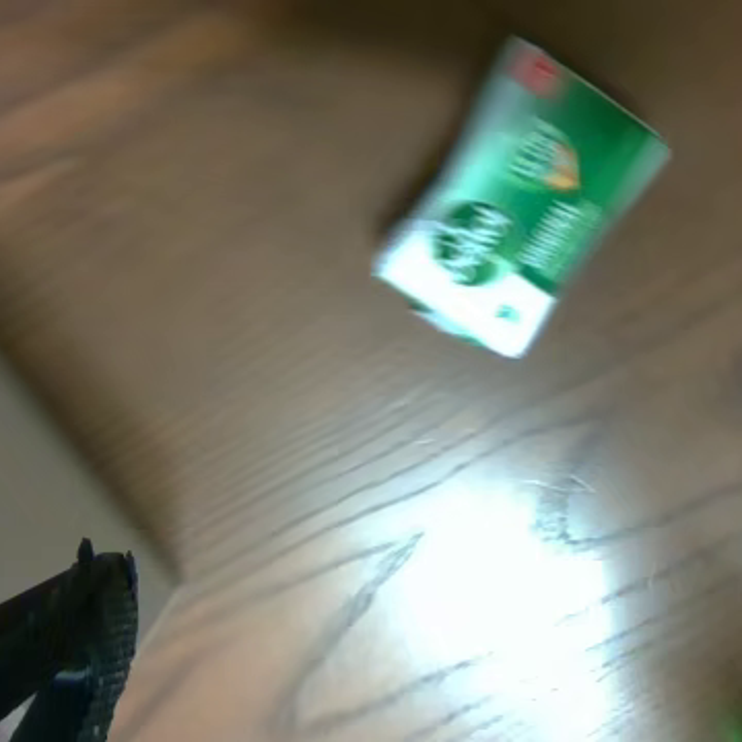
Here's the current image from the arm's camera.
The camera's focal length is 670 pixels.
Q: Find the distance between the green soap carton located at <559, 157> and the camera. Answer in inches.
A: About 8.1 in
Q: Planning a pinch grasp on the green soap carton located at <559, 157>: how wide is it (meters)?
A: About 0.052 m
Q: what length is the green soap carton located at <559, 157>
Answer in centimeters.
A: About 8.7 cm
